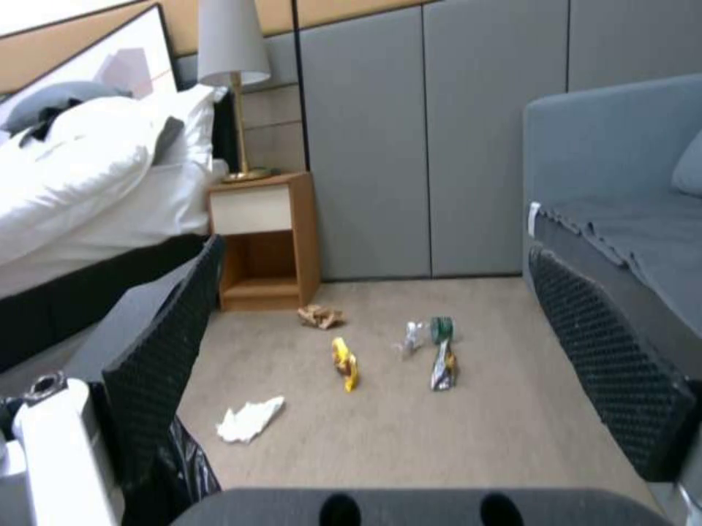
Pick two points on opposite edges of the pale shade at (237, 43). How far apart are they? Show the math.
Real size ≈ 25.6 cm
Endpoints: (199, 43), (263, 43)
Apparent size = 263 - 199 = 64 px
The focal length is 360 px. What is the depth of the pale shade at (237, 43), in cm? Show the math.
Depth = focal length × real size / apparent size = 360 × 25.6 / 64 = 144.0 cm
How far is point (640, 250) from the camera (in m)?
0.647
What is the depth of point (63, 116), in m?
1.225
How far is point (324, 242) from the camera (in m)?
1.774
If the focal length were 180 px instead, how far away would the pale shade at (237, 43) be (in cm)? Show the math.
Depth = focal length × real size / apparent size = 180 × 25.6 / 64 = 72.0 cm
